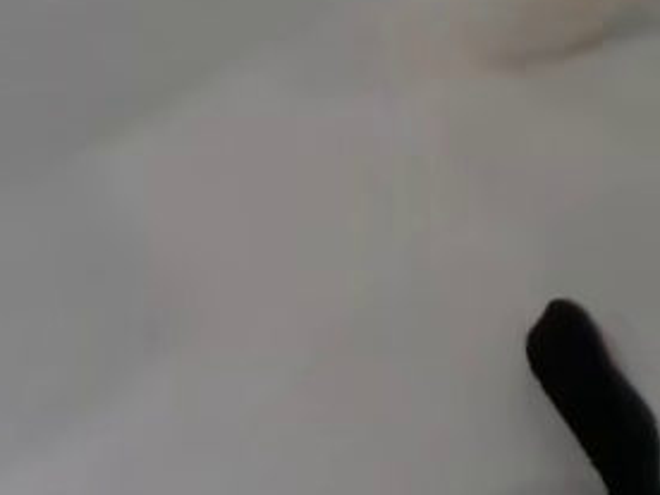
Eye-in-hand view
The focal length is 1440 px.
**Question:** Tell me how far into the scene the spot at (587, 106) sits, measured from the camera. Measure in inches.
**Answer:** 10.4 inches.

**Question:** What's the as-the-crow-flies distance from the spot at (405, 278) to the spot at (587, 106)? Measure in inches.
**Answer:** My estimate is 1.9 inches.

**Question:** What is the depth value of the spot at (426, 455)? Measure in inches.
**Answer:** Looks like 9.2 inches.

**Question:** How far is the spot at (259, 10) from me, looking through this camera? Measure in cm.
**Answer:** The camera is 28.9 centimeters from the spot at (259, 10).

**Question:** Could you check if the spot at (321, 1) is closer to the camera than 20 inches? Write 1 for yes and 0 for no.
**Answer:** 1

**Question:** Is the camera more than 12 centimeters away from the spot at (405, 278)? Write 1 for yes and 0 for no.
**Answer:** 1

